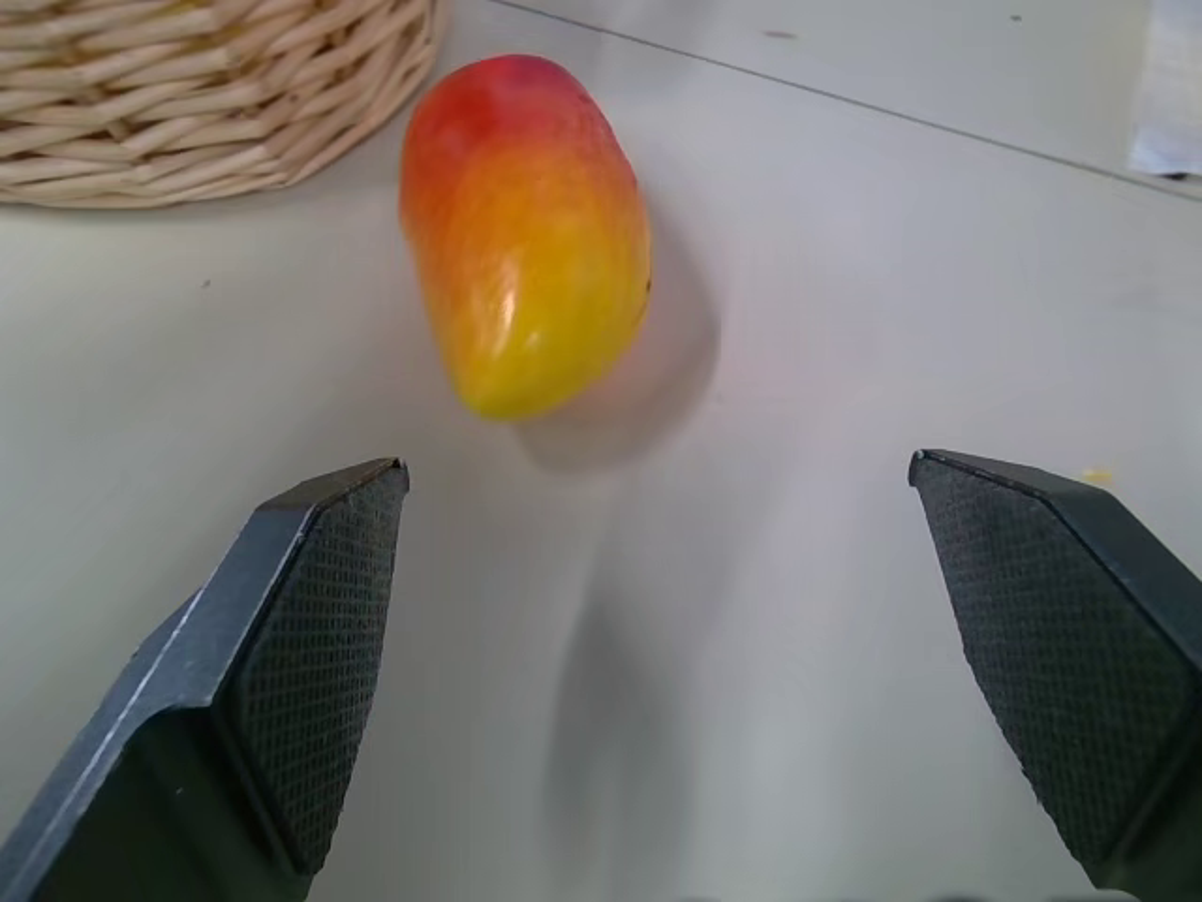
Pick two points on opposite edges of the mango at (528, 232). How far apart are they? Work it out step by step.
True span ≈ 5.2 cm
Edges: (415, 266), (640, 199)
Span in the image = √((640 − 415)² + (266 − 199)²) = 235 px
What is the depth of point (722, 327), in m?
0.20
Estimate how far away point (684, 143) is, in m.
0.24
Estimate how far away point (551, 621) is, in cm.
15.4
